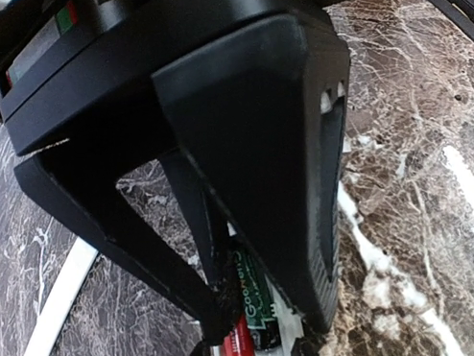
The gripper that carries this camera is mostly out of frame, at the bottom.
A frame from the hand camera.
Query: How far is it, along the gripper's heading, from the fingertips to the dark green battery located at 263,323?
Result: Close to 13 mm.
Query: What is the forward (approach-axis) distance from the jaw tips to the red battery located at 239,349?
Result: Estimated 8 mm.
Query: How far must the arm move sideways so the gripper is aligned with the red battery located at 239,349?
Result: Around 5 mm left.
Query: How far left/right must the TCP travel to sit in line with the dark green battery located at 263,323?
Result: That's 4 mm right.
